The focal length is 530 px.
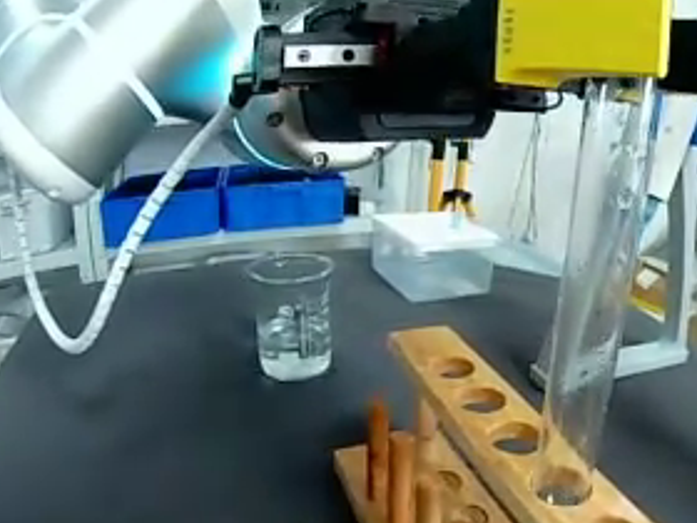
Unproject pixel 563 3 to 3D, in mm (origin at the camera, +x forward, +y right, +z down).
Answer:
(102, 42, -61)

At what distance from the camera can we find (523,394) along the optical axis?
366 millimetres

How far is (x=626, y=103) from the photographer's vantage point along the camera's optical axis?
0.112 metres

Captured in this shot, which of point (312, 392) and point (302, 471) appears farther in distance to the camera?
point (312, 392)

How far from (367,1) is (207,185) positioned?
1.962m

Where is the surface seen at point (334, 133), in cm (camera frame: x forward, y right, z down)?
(22.9, -0.9, -5.6)

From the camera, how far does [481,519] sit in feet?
0.751

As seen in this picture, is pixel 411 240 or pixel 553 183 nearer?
pixel 411 240

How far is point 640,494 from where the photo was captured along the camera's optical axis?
24.8 centimetres

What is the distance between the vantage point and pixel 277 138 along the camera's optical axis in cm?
27.4

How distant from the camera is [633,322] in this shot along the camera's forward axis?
1.602 ft

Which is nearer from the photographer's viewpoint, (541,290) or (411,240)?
(411,240)

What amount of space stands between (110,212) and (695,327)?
8.840 ft

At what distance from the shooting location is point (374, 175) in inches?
93.24

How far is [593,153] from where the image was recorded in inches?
4.72

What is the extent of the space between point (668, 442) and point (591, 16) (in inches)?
12.34

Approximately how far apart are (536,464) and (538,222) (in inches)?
108.48

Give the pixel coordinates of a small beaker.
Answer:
(290, 320)
